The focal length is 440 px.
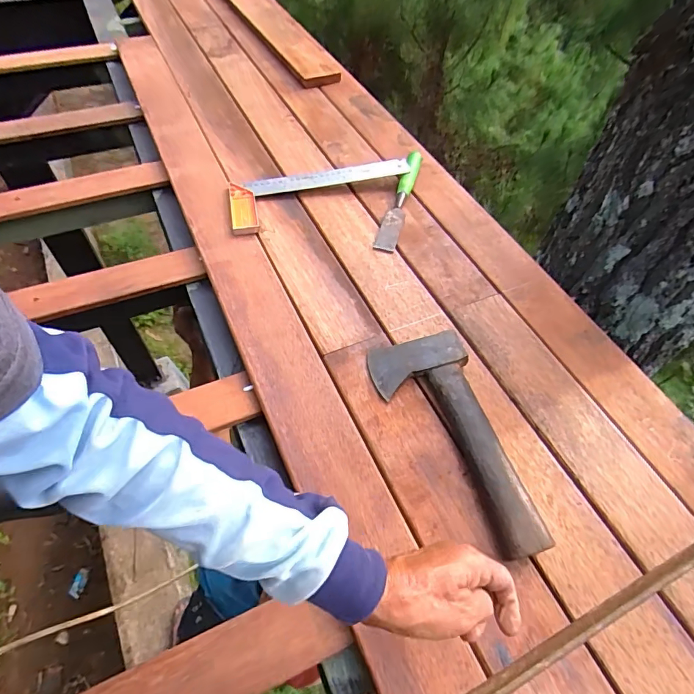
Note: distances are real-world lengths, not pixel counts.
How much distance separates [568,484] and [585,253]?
47.1 centimetres

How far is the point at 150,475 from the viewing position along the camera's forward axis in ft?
0.833

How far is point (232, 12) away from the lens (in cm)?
113.7

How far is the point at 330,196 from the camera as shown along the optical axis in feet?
2.446

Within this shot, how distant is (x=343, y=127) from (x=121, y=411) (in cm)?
78.2

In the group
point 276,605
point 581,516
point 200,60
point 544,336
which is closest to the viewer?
point 276,605

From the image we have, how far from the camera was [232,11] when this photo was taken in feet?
3.739

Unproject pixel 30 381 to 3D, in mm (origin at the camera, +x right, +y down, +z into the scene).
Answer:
(-144, 16, 200)

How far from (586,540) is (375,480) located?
0.713 ft

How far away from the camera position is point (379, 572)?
30.3 centimetres

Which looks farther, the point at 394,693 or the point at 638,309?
the point at 638,309

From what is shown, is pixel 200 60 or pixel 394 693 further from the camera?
pixel 200 60

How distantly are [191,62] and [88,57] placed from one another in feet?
0.806

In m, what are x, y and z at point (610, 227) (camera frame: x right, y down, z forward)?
(0.428, -0.194, 0.734)

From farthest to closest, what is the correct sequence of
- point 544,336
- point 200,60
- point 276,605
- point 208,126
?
point 200,60, point 208,126, point 544,336, point 276,605

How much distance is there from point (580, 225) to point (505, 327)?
339 millimetres

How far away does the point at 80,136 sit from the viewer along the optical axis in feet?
2.936

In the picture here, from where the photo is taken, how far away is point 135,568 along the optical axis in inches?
84.43

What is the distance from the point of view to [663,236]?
68.3 centimetres

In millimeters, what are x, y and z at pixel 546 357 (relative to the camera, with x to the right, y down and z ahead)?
(255, 13, 572)

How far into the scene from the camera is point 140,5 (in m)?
1.239

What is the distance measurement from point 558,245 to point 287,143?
0.547 meters

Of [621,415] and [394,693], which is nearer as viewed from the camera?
[394,693]
